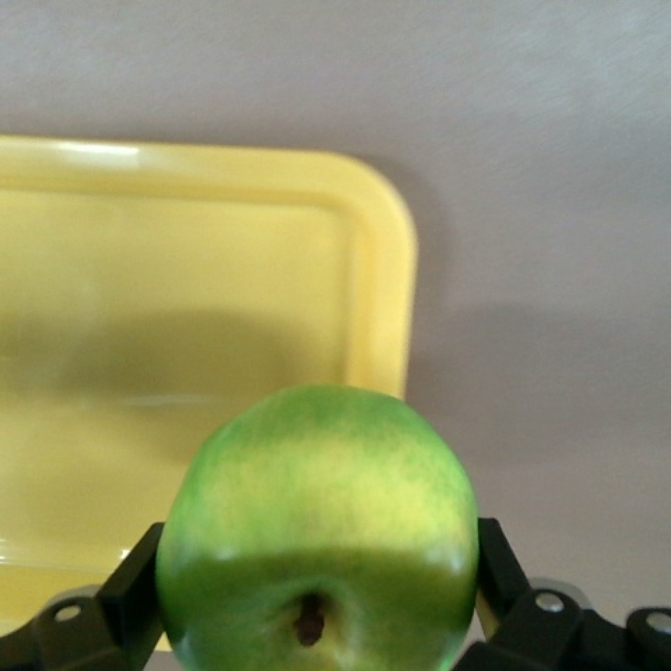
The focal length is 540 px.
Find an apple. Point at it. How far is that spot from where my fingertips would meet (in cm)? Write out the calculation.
Where the fingertips would meet: at (325, 534), depth ≈ 16.4 cm
Apple: at (319, 544), depth ≈ 11.0 cm
Forward = object depth - fingertip depth = 11.0 - 16.4 = -5.4 cm
Right of the fingertips ≈ 0.2 cm
Down from the fingertips ≈ -1.8 cm
Total distance = sqrt(forward^2 + right^2 + down^2) = sqrt((-5.4)^2 + 0.2^2 + (-1.8)^2) = 5.7 cm
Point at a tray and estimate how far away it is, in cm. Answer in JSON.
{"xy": [113, 294], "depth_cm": 24.2}
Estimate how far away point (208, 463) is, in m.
0.124
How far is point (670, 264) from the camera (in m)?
0.228
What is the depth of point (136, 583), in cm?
12.1
